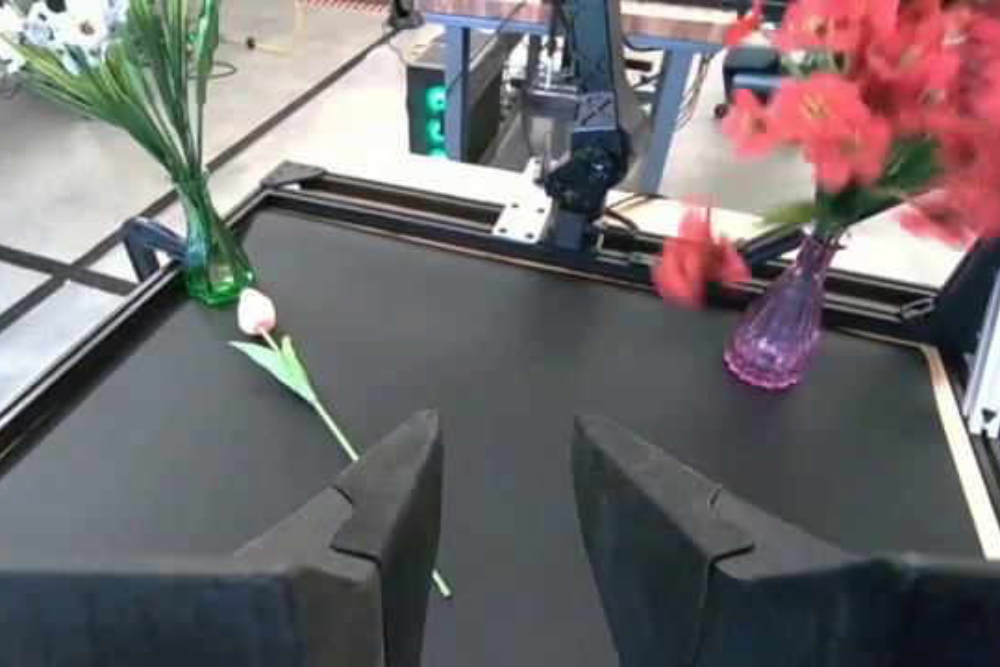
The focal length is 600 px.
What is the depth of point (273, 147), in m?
2.731
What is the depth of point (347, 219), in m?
0.696
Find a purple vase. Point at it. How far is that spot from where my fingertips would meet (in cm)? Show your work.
Where the fingertips would meet: pixel (515, 443), depth ≈ 11.0 cm
Purple vase: pixel (771, 349), depth ≈ 48.9 cm
Forward = object depth − fingertip depth = 48.9 − 11.0 = 37.9 cm
Right of the fingertips ≈ 24.5 cm
Down from the fingertips ≈ -1.0 cm
Straight-line distance = √(forward² + right² + down²) = √(37.9² + 24.5² + (-1.0)²) = 45.1 cm
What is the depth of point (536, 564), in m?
0.401
